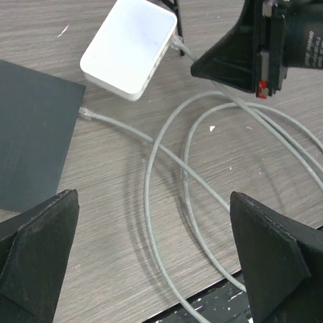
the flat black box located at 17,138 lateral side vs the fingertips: Left
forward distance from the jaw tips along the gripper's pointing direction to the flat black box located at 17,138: 134 millimeters
